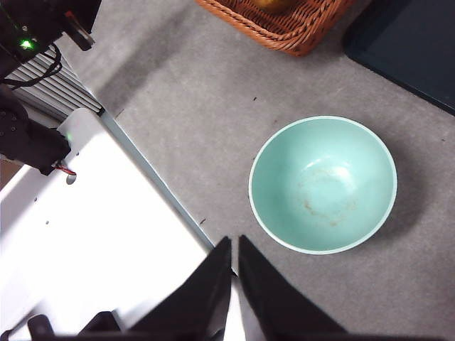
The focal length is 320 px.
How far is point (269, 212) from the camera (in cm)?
29.8
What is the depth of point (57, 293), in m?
0.40
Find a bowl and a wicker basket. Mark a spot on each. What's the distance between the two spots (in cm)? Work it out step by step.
Bowl: pixel (323, 184), depth ≈ 31.9 cm
Wicker basket: pixel (293, 32), depth ≈ 31.7 cm
Difference in the image plane ≈ 15.3 cm
Depth difference = 31.9 − 31.7 = 0.2 cm
Straight-line distance = √(difference in the image plane² + depth difference²) = √(15.3² + 0.2²) = 15.3 cm
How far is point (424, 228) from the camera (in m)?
0.28
